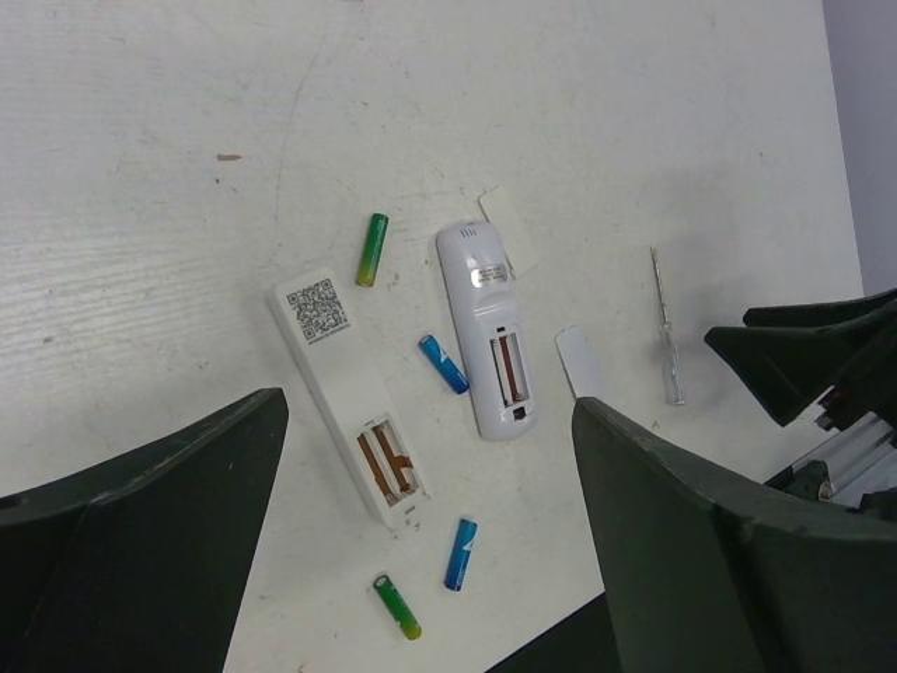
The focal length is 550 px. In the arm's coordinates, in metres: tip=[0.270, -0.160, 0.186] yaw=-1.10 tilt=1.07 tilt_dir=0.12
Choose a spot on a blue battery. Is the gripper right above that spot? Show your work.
Blue battery: pixel (446, 368)
Going straight down, the gripper lands at: (267, 396)
Gap right in the image ≈ 0.108 m
Gap up in the image ≈ 0.018 m
Image right, in the arm's axes = (cos(yaw), sin(yaw)) = (cos(-1.10), sin(-1.10)) = (0.454, -0.891)
Image up, in the arm's axes = (-sin(yaw), cos(yaw)) = (0.891, 0.454)
Move = gap right * image right + gap up * image up = 0.108 * (0.454, -0.891) + 0.018 * (0.891, 0.454) = (0.065, -0.088) m
Target = tip + move = (0.270, -0.160) + (0.065, -0.088) = (0.335, -0.248) m
Length of the move = sqrt(0.065^2 + (-0.088)^2) = 0.109 m
Lined up (within 0.02 m)? 0.109 >= 0.02, so no
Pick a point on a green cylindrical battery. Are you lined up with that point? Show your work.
Green cylindrical battery: pixel (384, 588)
Going straight down, the gripper lands at: (267, 396)
Gap right in the image ≈ 0.071 m
Gap up in the image ≈ -0.111 m
Image right, in the arm's axes = (cos(yaw), sin(yaw)) = (cos(-1.10), sin(-1.10)) = (0.454, -0.891)
Image up, in the arm's axes = (-sin(yaw), cos(yaw)) = (0.891, 0.454)
Move = gap right * image right + gap up * image up = 0.071 * (0.454, -0.891) + (-0.111) * (0.891, 0.454) = (-0.067, -0.114) m
Target = tip + move = (0.270, -0.160) + (-0.067, -0.114) = (0.203, -0.274) m
Length of the move = sqrt((-0.067)^2 + (-0.114)^2) = 0.132 m
Lined up (within 0.02 m)? 0.132 >= 0.02, so no
